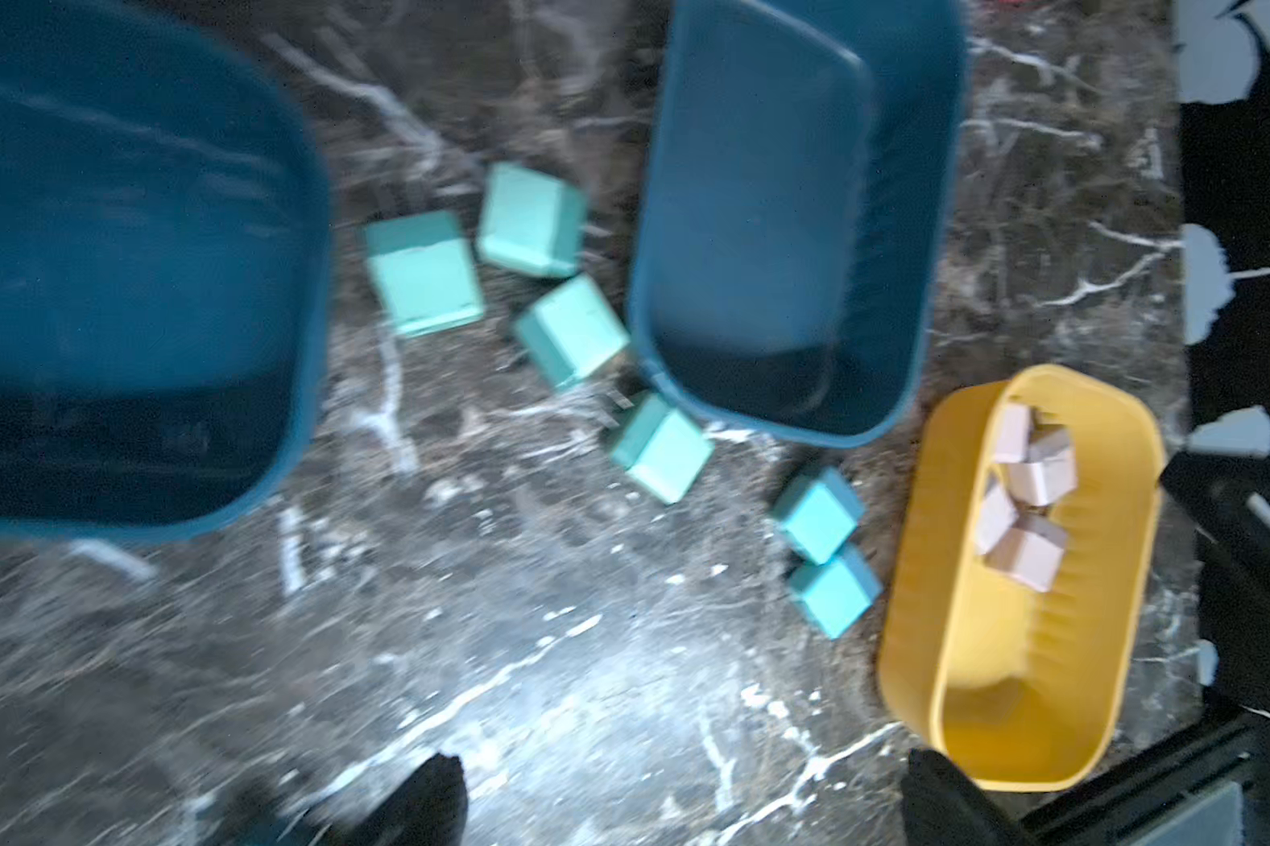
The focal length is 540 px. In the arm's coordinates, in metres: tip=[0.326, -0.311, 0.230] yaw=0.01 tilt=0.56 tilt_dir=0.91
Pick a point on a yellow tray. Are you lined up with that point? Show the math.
Yellow tray: at (1003, 662)
Going straight down, the gripper lands at: (537, 556)
Error right in the image ≈ 0.350 m
Error up in the image ≈ -0.102 m
Image right, in the arm's axes = (cos(yaw), sin(yaw)) = (cos(0.01), sin(0.01)) = (1.000, 0.010)
Image up, in the arm's axes = (-sin(yaw), cos(yaw)) = (-0.010, 1.000)
Move = error right × image right + error up × image up = 0.350 × (1.000, 0.010) + (-0.102) × (-0.010, 1.000) = (0.351, -0.098) m
Goal = tip + move = (0.326, -0.311) + (0.351, -0.098) = (0.677, -0.409) m
Distance to move = √(0.351² + (-0.098)²) = 0.364 m
Lined up (within 0.02 m)? 0.364 ≥ 0.02, so no
